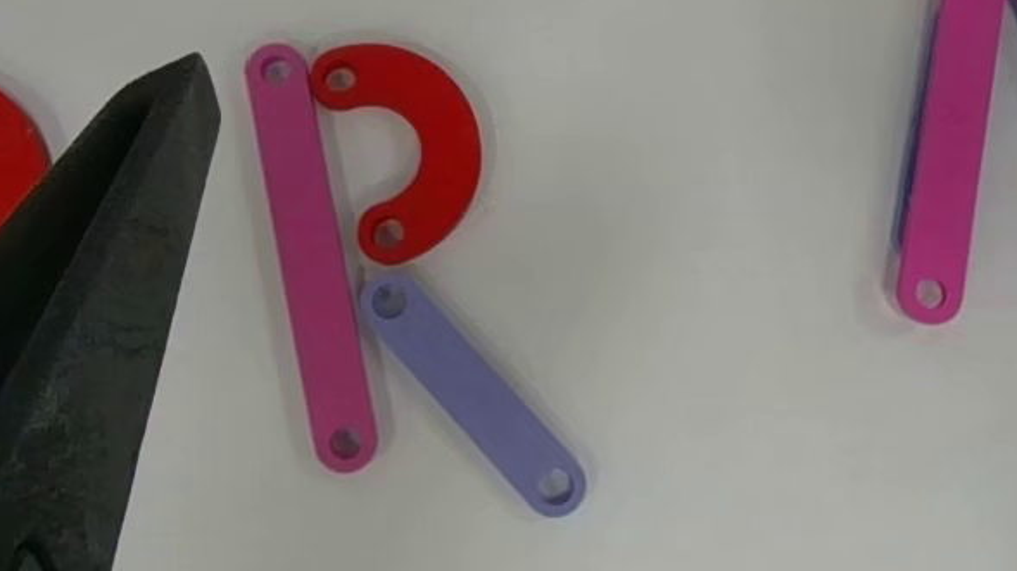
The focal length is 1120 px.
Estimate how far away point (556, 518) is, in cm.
32.1
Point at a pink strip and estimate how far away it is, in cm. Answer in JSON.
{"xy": [284, 114], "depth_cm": 34.1}
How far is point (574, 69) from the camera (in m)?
0.360
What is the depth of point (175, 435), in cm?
31.8
